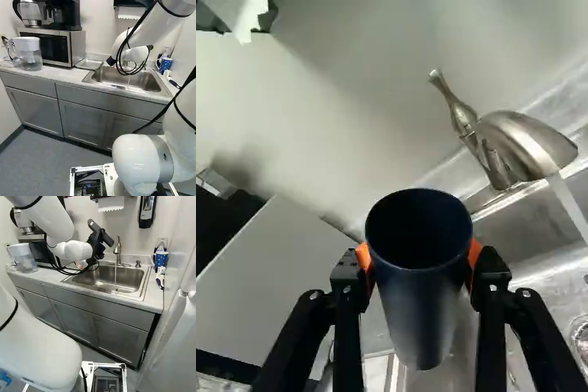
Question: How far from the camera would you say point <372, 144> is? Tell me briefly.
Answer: About 0.51 meters.

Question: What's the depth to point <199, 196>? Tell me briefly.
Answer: 0.47 meters, roughly.

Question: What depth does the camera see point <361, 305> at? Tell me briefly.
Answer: The camera is 0.13 meters from point <361, 305>.

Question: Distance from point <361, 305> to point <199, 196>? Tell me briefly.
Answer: Close to 0.52 meters.

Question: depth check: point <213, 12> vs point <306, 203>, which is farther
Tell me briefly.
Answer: That's point <306, 203>.

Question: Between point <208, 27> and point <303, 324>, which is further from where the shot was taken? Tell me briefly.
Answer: Point <208, 27>, it's more distant.

